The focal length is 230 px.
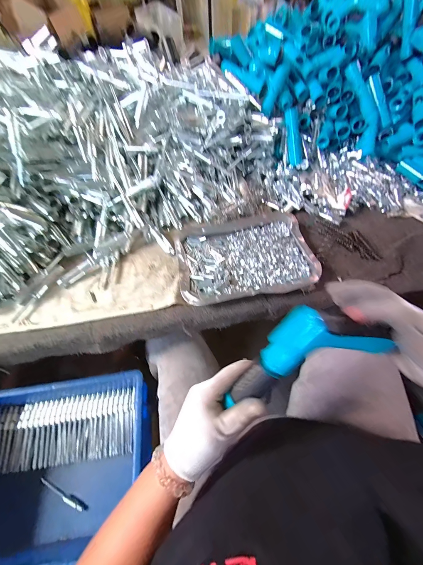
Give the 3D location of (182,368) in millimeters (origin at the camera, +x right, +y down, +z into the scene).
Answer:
(-59, 173, 471)

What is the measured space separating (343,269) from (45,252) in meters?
0.600

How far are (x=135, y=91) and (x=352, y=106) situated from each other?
53.4cm

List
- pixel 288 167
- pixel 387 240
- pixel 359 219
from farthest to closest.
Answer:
1. pixel 288 167
2. pixel 359 219
3. pixel 387 240

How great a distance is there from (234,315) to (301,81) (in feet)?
2.005

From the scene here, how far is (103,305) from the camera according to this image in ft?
1.414

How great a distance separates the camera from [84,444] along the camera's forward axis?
0.543 meters

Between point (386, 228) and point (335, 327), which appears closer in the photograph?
point (335, 327)

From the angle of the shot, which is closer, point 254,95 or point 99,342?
point 99,342

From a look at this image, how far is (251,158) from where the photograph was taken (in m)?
0.627

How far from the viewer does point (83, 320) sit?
412mm

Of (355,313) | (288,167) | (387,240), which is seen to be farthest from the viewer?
(288,167)

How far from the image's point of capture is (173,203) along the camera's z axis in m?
0.562

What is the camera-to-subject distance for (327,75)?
0.560 m

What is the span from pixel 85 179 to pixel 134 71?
309 millimetres

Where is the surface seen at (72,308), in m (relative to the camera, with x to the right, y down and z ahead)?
(-0.255, 0.049, 0.430)

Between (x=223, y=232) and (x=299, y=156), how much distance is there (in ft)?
0.993

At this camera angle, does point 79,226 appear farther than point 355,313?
Yes

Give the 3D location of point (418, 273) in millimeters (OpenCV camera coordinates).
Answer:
(391, -18, 442)

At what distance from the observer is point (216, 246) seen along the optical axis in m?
0.486

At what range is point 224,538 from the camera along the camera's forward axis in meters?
0.199

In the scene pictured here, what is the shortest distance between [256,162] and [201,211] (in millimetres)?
225

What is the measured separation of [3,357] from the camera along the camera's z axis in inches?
15.83
